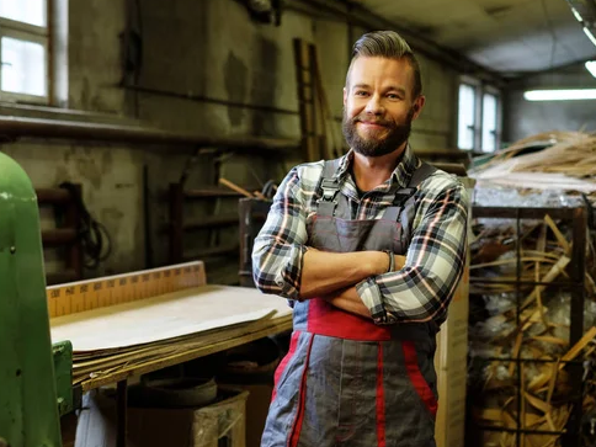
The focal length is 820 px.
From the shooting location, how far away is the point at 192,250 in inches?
258

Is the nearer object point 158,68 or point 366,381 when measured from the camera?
point 366,381

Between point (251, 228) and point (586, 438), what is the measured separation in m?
1.84

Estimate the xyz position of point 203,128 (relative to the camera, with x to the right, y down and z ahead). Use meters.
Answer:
(-0.77, -0.78, 6.72)

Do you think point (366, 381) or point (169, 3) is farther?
point (169, 3)

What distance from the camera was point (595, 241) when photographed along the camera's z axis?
3790 mm

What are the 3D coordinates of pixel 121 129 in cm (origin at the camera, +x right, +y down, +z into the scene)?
(-115, -61, 535)

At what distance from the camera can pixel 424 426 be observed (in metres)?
1.84

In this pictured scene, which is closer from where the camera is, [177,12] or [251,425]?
[251,425]

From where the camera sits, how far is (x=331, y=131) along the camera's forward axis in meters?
8.81

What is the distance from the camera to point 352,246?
1.92m

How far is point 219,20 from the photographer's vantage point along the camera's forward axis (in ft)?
22.6

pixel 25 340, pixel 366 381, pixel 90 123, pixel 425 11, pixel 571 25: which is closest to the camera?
pixel 25 340

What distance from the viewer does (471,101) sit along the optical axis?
14.7m

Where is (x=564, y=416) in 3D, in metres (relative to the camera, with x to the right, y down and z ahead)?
(1.15, 0.83, 3.51)

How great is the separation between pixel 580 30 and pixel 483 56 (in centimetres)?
159

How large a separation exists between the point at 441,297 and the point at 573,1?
5.78 metres

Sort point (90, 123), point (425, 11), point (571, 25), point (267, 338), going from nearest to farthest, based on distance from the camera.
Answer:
point (267, 338), point (90, 123), point (425, 11), point (571, 25)

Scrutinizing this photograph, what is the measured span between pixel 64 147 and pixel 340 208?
3562 millimetres

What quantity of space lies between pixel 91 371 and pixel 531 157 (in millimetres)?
3446

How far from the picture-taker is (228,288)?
346cm

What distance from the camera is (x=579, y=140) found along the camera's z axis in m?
4.75

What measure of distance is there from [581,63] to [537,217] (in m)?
13.6
